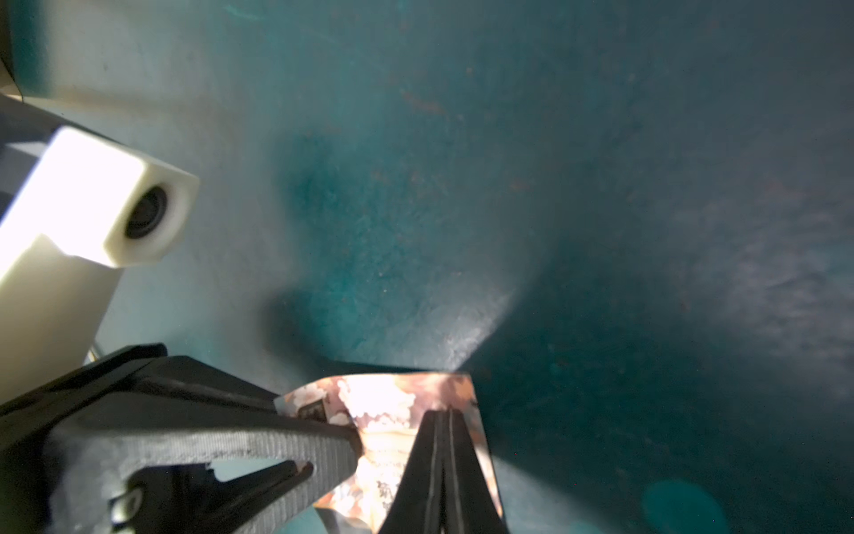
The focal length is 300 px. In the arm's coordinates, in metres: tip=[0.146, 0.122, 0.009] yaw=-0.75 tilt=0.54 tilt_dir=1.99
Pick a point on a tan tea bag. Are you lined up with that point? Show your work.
Tan tea bag: at (383, 397)
Spot straight below the gripper: (443, 423)
Error right in the image ≈ -0.023 m
Error up in the image ≈ 0.002 m
Image right, in the arm's axes = (cos(yaw), sin(yaw)) = (cos(-0.75), sin(-0.75)) = (0.732, -0.682)
Image up, in the arm's axes = (-sin(yaw), cos(yaw)) = (0.682, 0.732)
Move = error right × image right + error up × image up = -0.023 × (0.732, -0.682) + 0.002 × (0.682, 0.732) = (-0.015, 0.017) m
Goal = tip + move = (0.146, 0.122) + (-0.015, 0.017) = (0.131, 0.139) m
Length of the move = √((-0.015)² + 0.017²) = 0.023 m
Lined up (within 0.02 m)? 0.023 ≥ 0.02, so no
